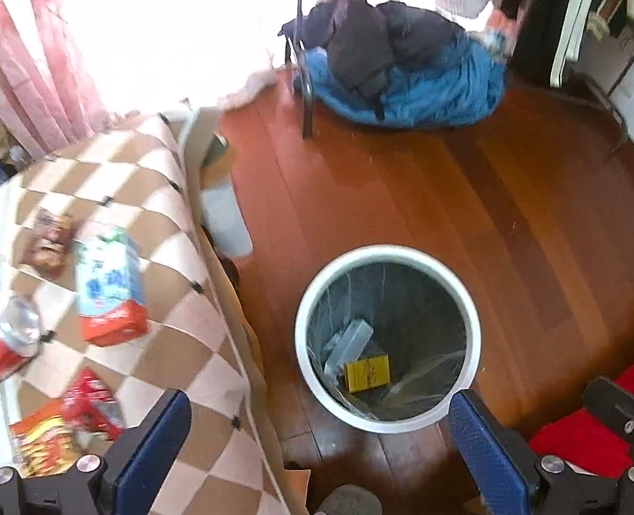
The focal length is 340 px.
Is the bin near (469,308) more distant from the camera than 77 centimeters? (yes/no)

no

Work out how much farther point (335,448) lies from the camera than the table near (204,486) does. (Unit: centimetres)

about 39 centimeters

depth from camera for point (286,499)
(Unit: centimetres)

about 25 centimeters

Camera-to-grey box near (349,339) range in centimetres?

about 62 centimeters

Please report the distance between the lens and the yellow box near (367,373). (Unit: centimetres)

about 60 centimeters

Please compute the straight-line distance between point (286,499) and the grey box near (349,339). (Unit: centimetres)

about 39 centimeters

